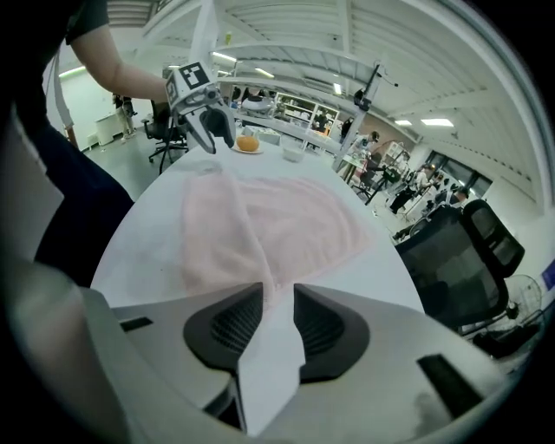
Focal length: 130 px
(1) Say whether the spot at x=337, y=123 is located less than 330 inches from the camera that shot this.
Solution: Yes.
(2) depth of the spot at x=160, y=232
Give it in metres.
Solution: 0.184 metres.
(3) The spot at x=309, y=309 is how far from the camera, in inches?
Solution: 3.1 inches.
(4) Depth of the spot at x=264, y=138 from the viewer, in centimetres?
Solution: 237.9 centimetres.
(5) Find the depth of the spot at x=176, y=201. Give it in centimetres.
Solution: 23.9 centimetres.
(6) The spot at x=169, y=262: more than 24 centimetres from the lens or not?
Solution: No.
